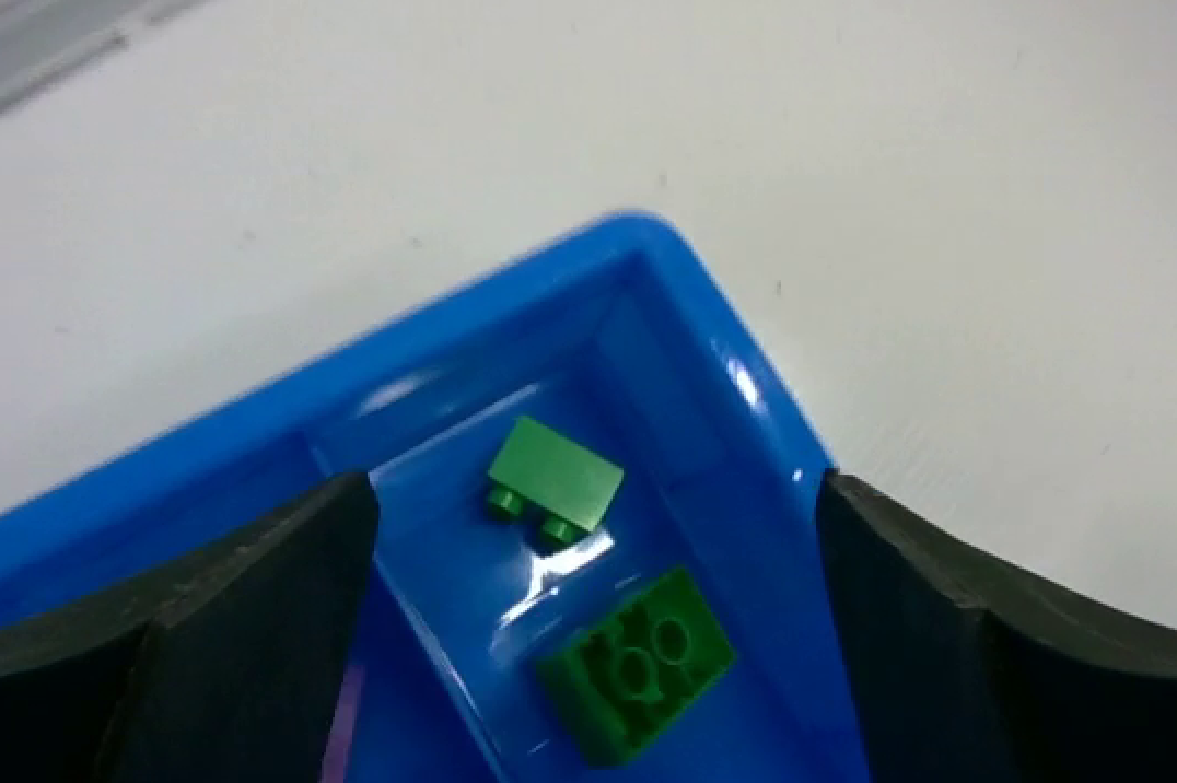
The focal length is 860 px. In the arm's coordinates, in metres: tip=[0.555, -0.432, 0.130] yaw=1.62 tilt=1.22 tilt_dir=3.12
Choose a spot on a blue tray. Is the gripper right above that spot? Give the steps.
Blue tray: at (607, 335)
Where the gripper would land: (542, 568)
Offset right in the image ~ 0.014 m
Offset up in the image ~ 0.059 m
Image right, in the arm's axes = (cos(yaw), sin(yaw)) = (cos(1.62), sin(1.62)) = (-0.049, 0.999)
Image up, in the arm's axes = (-sin(yaw), cos(yaw)) = (-0.999, -0.049)
Move = offset right * image right + offset up * image up = 0.014 * (-0.049, 0.999) + 0.059 * (-0.999, -0.049) = (-0.060, 0.011) m
New position = tip + move = (0.555, -0.432) + (-0.060, 0.011) = (0.495, -0.421) m
Length of the move = sqrt((-0.060)**2 + 0.011**2) = 0.061 m
Lined up (within 0.02 m)? 0.061 >= 0.02, so no
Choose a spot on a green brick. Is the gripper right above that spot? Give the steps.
Green brick: at (631, 670)
Where the gripper would land: (542, 568)
Offset right in the image ~ 0.022 m
Offset up in the image ~ -0.028 m
Image right, in the arm's axes = (cos(yaw), sin(yaw)) = (cos(1.62), sin(1.62)) = (-0.049, 0.999)
Image up, in the arm's axes = (-sin(yaw), cos(yaw)) = (-0.999, -0.049)
Move = offset right * image right + offset up * image up = 0.022 * (-0.049, 0.999) + (-0.028) * (-0.999, -0.049) = (0.027, 0.023) m
New position = tip + move = (0.555, -0.432) + (0.027, 0.023) = (0.582, -0.409) m
Length of the move = sqrt(0.027**2 + 0.023**2) = 0.035 m
Lined up (within 0.02 m)? 0.035 >= 0.02, so no
